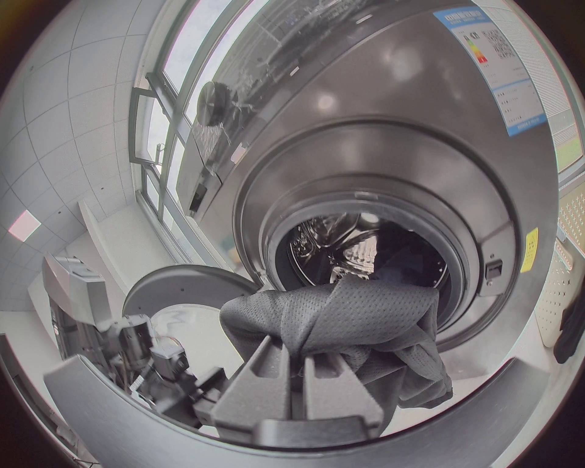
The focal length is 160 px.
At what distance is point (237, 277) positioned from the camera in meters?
0.320

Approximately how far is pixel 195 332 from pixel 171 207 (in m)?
2.694

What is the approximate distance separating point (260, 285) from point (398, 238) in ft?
1.337

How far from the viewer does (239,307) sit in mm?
81

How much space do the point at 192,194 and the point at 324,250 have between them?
473mm

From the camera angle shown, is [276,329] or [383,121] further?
[383,121]

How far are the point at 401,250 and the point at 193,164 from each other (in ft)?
1.614

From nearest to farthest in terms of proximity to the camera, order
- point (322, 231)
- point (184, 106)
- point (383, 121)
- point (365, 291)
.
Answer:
1. point (365, 291)
2. point (383, 121)
3. point (322, 231)
4. point (184, 106)

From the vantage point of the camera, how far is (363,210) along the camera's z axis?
147 mm

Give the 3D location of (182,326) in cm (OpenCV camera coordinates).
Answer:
(-23.6, 19.9, 26.5)

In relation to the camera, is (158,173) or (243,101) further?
(158,173)

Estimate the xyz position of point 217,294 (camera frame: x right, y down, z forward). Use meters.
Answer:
(-0.155, 0.127, 0.295)

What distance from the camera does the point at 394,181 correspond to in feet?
0.404

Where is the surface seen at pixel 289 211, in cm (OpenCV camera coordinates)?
(-0.5, -2.8, 20.0)

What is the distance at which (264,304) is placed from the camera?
0.246ft

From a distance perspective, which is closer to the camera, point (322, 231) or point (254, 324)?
point (254, 324)

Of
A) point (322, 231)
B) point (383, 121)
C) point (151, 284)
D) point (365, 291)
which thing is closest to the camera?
point (365, 291)

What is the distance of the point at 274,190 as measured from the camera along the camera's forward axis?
0.198 meters

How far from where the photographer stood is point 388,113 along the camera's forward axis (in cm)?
9.0

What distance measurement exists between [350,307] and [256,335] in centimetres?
5.6

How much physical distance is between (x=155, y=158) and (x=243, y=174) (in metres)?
2.561

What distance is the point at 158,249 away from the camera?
106.92 inches

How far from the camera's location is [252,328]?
0.074m
